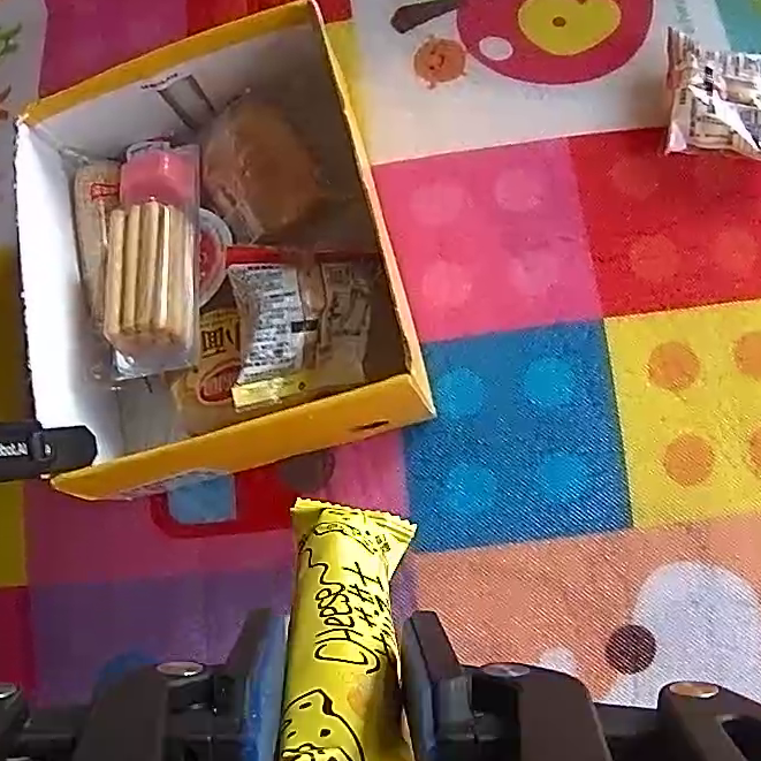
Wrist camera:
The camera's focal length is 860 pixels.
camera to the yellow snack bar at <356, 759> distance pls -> 113 mm.
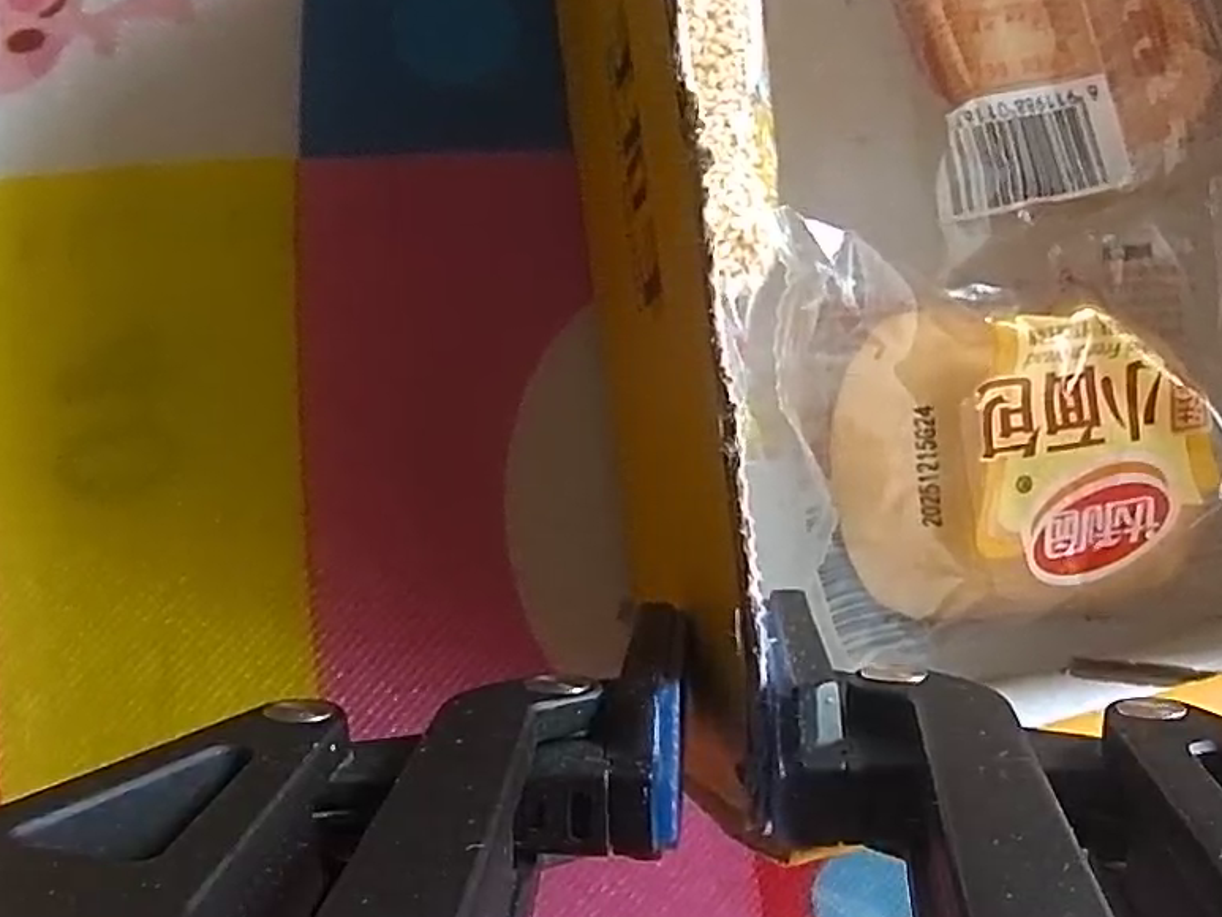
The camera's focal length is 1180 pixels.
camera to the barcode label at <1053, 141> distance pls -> 211 mm.
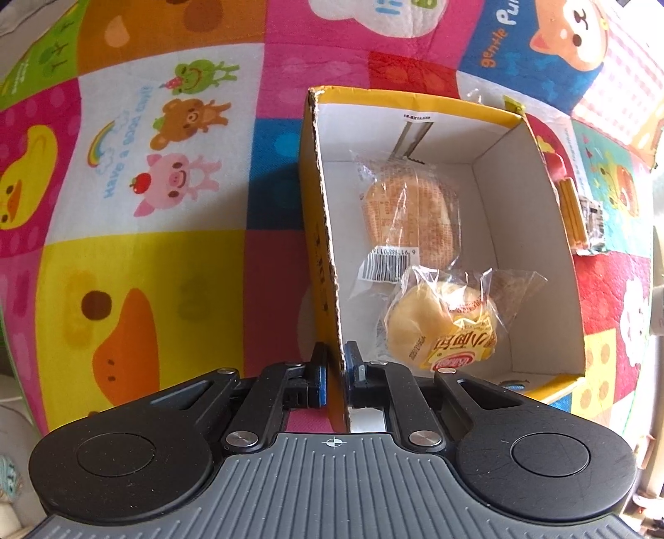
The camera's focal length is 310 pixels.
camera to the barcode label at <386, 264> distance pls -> 171 mm.
